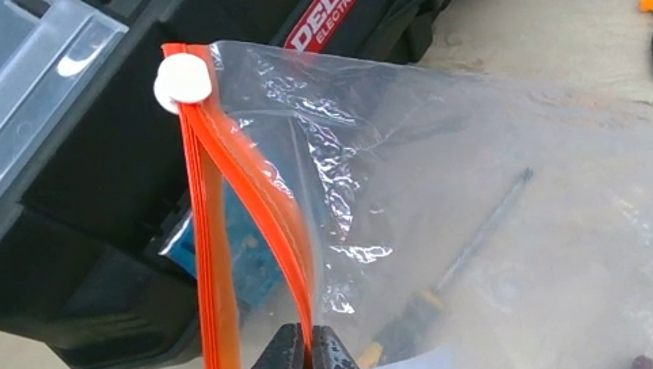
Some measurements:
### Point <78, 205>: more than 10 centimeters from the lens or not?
yes

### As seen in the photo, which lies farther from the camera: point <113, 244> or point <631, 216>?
point <631, 216>

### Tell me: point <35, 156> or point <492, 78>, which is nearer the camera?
point <35, 156>

